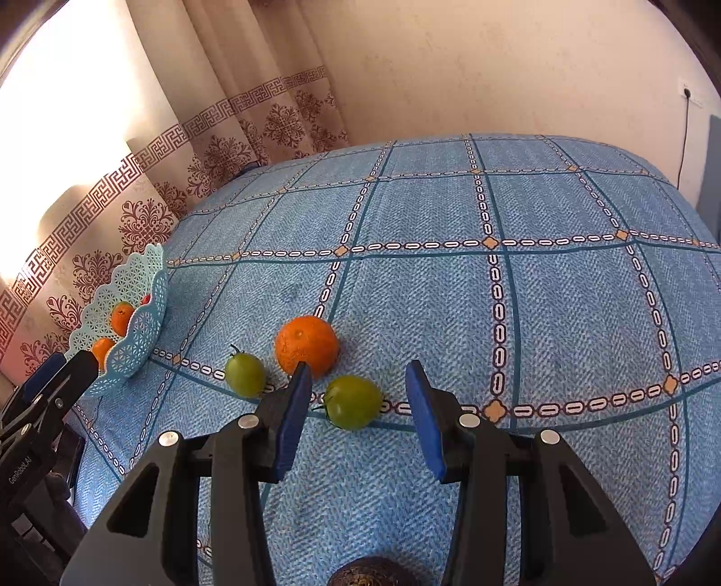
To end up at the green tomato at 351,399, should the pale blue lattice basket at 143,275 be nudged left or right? right
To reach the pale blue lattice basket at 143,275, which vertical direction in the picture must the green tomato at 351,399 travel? up
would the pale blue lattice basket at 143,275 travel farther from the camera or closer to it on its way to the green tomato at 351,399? closer
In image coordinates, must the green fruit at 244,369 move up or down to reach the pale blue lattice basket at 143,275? up
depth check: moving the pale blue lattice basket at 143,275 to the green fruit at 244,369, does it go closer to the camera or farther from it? closer
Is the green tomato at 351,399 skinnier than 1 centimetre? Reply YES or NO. NO.
